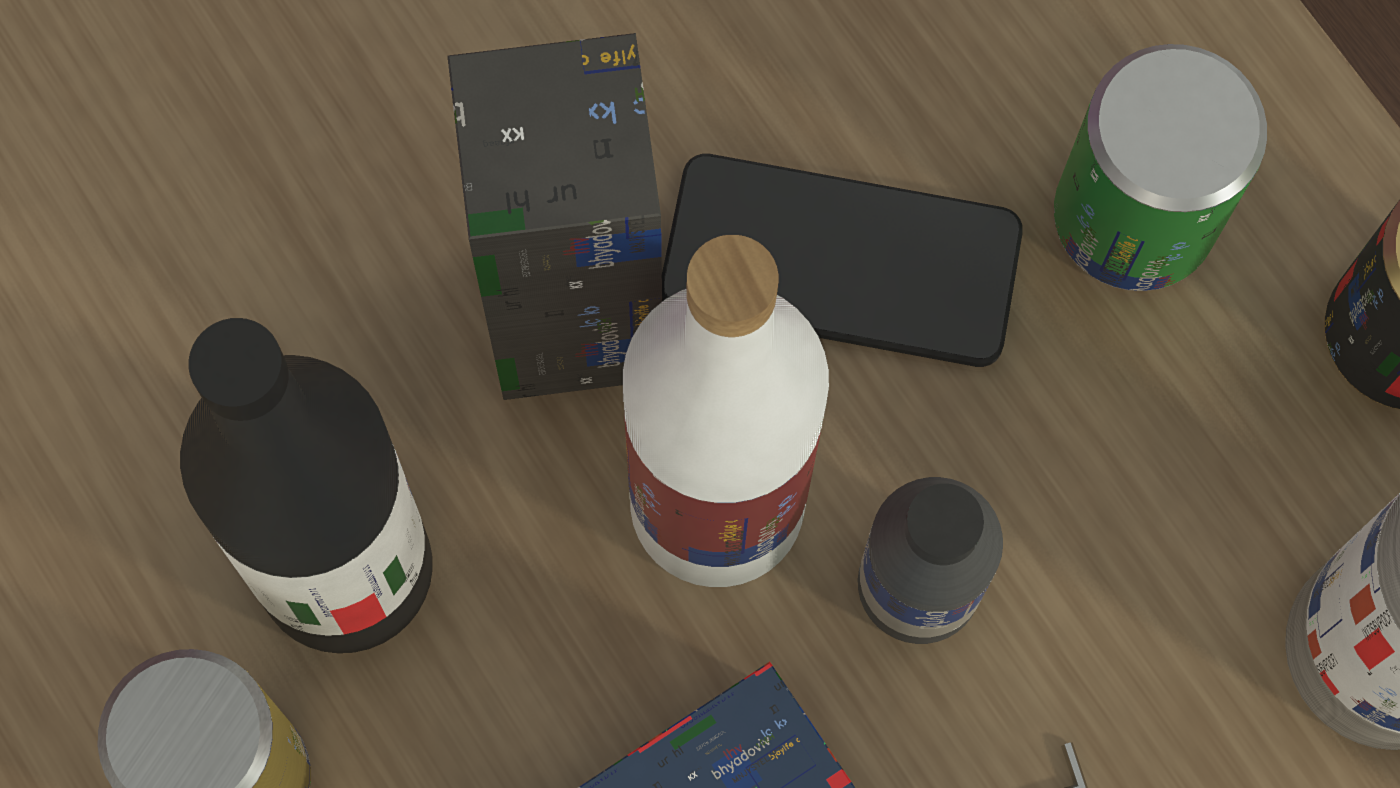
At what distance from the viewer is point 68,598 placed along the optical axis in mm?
1145

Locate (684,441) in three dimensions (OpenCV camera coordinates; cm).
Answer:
(-0.6, 1.7, 95.9)

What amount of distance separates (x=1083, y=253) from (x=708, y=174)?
17.0cm

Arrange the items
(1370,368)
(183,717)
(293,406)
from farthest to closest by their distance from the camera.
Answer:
(1370,368), (183,717), (293,406)

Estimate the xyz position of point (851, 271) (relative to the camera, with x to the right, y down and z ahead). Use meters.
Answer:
(0.067, -0.054, 1.181)

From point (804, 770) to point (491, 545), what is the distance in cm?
17.7

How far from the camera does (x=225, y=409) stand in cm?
86.1

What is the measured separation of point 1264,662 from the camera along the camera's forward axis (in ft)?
3.747

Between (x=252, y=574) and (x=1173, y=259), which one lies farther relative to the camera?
(x=1173, y=259)

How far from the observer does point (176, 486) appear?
1159 mm

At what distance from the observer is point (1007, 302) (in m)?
1.178

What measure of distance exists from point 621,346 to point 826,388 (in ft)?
0.531

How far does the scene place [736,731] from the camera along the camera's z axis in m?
1.077

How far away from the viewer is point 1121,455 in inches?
45.96

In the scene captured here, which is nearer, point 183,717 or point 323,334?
point 183,717

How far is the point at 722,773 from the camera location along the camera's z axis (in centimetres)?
107.2

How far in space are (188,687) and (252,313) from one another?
225mm
